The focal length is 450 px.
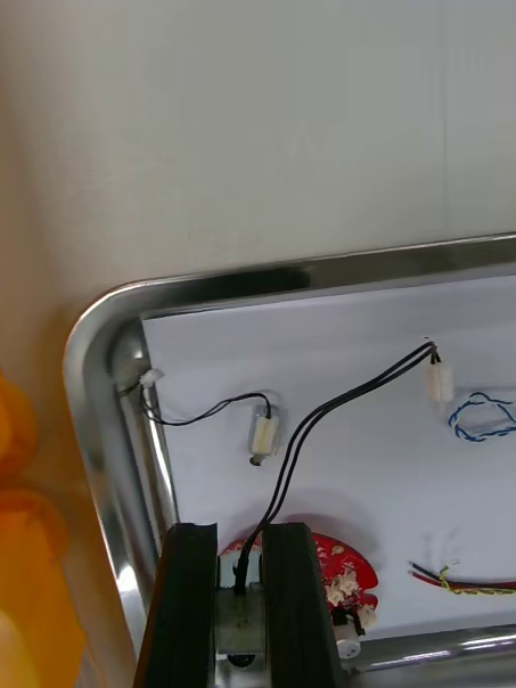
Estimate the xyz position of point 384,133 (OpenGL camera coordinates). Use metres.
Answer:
(0.052, 0.086, -0.181)

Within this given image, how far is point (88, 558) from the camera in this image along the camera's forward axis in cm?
23.6

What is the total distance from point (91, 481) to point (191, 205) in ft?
0.41

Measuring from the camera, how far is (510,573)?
0.26 meters

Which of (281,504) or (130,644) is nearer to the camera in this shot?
(281,504)

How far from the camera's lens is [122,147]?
17.5 cm

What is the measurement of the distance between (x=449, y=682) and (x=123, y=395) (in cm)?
24.3

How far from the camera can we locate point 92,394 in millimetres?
179

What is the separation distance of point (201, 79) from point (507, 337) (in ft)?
0.58

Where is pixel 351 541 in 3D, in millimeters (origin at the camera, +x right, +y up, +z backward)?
(50, -106, -244)

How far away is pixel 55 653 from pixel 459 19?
312mm

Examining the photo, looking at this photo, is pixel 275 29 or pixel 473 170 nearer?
pixel 275 29

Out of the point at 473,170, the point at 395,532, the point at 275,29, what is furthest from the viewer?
the point at 395,532

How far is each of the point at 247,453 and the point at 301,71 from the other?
170 mm

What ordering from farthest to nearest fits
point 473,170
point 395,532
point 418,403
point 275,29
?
point 395,532, point 418,403, point 473,170, point 275,29

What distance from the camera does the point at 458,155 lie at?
0.19 m

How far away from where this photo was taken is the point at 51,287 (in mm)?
191

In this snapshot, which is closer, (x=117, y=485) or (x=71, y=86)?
(x=71, y=86)

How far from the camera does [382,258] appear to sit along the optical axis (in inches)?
6.57

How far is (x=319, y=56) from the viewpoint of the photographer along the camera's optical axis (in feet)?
0.56

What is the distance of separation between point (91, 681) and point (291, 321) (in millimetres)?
241

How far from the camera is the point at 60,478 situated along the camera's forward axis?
8.69 inches

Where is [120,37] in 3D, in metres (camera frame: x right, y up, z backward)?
(-0.052, 0.117, -0.163)
